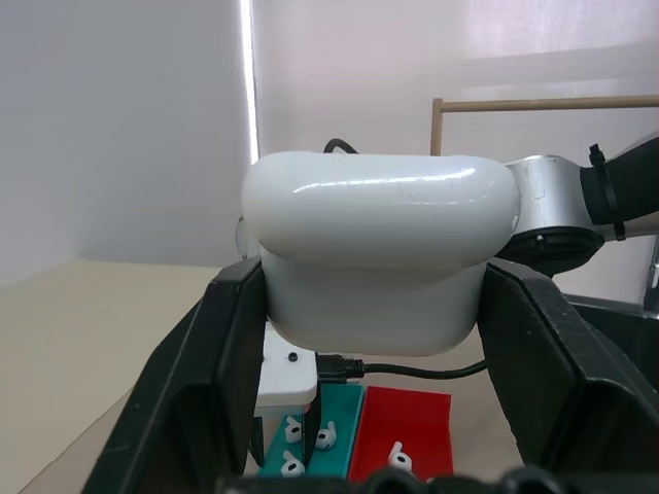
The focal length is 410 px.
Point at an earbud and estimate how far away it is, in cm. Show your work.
Pixel: (325, 439)
Endpoints: (323, 449), (331, 421)
Size in pixels = √((331 - 323)² + (449 - 421)²) = 29 px
Real size ≈ 2.3 cm
Depth = focal length × real size / size in pixels = 410 × 2.3 / 29 = 32.5 cm
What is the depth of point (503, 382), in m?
0.080
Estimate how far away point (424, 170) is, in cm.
7.6
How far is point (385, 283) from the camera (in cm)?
8.7
